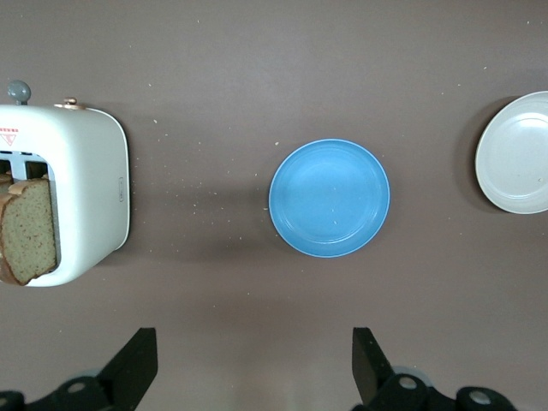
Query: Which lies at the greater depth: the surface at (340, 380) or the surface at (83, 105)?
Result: the surface at (340, 380)
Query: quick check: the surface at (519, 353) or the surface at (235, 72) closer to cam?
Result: the surface at (235, 72)
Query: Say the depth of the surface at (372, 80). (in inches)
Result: 20.6 inches
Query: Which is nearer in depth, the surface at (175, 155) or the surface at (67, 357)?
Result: the surface at (175, 155)
